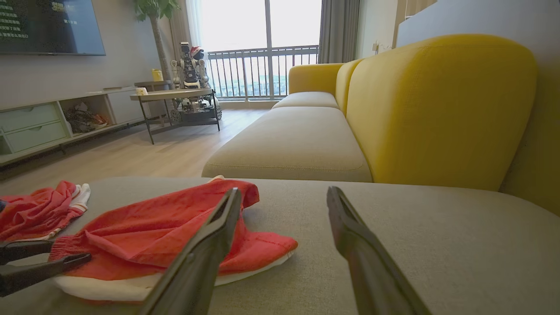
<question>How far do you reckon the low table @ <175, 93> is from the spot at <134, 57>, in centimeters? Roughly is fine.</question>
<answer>126</answer>
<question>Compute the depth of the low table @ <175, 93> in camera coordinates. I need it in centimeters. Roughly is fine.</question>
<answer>190</answer>
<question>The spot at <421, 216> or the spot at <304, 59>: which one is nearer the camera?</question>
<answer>spot at <421, 216></answer>
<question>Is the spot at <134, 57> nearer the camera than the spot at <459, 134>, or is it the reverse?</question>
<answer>spot at <459, 134></answer>
